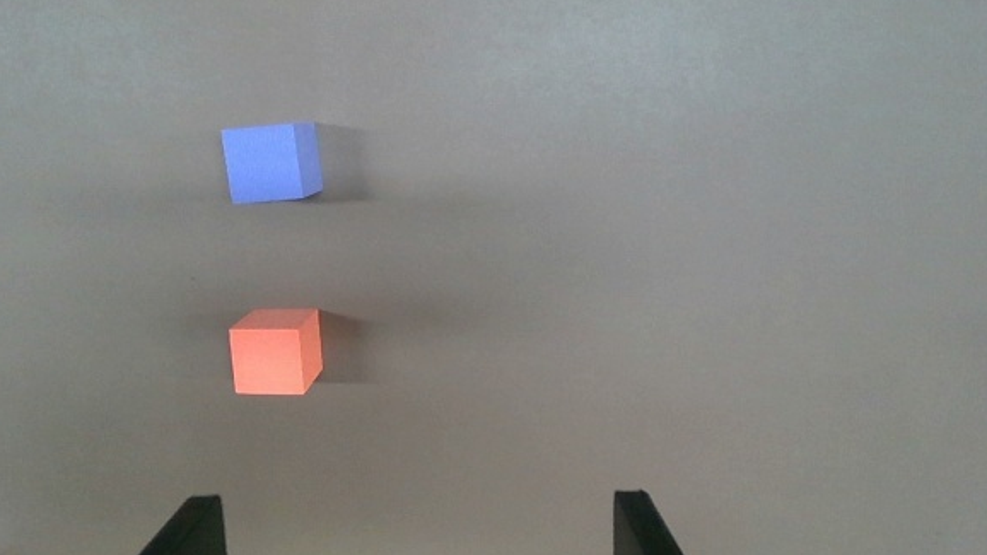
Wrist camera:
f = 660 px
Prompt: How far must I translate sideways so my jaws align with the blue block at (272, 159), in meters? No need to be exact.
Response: Maybe 0.14 meters left.

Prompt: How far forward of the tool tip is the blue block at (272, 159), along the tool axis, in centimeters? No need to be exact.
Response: That'd be 38 centimeters.

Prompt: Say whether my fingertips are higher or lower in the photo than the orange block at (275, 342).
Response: The fingertips are lower in the photo.

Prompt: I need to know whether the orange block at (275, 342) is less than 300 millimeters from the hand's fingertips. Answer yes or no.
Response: no

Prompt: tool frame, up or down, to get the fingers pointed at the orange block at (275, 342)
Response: It's down.

